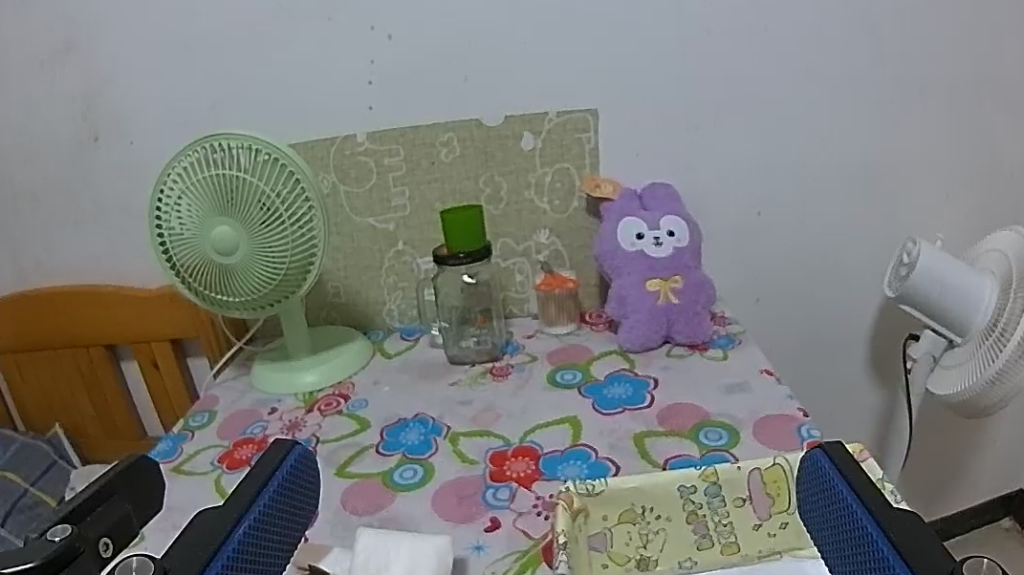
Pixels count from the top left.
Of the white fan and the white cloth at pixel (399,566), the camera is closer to the white cloth.
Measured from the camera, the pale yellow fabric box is three hundred thirty-three millimetres away.
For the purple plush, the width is one hundred twenty millimetres.
